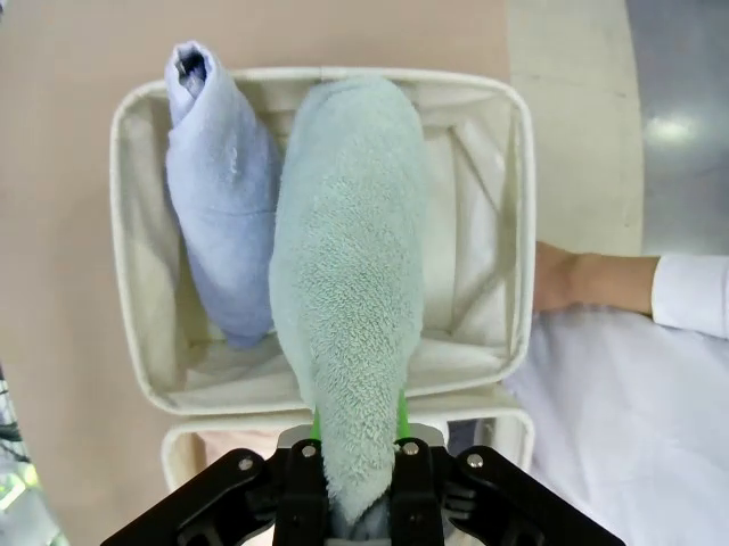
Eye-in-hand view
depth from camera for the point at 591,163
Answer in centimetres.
roughly 129.7 centimetres
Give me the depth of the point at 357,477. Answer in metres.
roughly 0.091 metres
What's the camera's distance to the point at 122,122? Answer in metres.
roughly 0.212 metres
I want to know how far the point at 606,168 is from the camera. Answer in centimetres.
roughly 131.0 centimetres
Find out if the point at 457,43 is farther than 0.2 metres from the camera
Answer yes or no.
yes
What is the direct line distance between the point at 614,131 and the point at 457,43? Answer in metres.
roughly 1.303 metres
